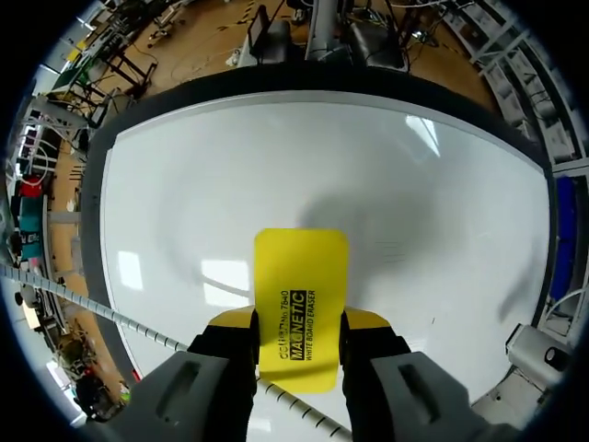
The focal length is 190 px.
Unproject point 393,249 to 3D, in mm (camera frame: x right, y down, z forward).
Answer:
(86, 21, 162)

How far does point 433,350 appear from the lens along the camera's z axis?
0.161m

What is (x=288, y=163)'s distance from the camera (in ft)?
0.538

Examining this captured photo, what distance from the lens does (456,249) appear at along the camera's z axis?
0.159 metres

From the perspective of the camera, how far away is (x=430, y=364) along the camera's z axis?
0.042 metres

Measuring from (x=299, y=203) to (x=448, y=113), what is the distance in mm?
220

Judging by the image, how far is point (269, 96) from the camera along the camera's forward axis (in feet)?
0.537

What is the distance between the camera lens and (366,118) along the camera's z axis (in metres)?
0.160

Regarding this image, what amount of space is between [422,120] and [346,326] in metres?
0.212

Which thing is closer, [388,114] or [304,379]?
[304,379]

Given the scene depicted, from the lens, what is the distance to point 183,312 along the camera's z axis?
171 millimetres

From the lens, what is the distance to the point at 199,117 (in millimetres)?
167

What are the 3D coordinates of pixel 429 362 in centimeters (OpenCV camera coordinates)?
(4.5, 4.8, 4.3)

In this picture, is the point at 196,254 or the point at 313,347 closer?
the point at 313,347

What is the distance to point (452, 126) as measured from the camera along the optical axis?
0.509 ft

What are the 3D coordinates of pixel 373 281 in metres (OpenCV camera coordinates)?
(0.067, 0.051, 0.163)

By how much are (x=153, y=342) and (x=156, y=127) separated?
11.25 inches

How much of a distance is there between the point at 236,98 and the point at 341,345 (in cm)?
22.9

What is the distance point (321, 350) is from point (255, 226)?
114mm

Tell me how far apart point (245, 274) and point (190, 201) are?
0.293ft

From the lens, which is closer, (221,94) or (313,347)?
(313,347)
